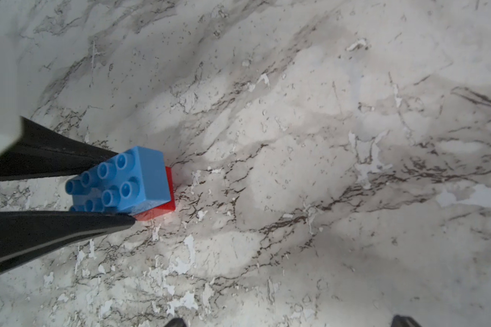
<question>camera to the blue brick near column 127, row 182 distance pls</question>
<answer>roughly 14.6 cm</answer>
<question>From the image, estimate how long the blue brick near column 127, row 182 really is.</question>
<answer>roughly 6.7 cm</answer>
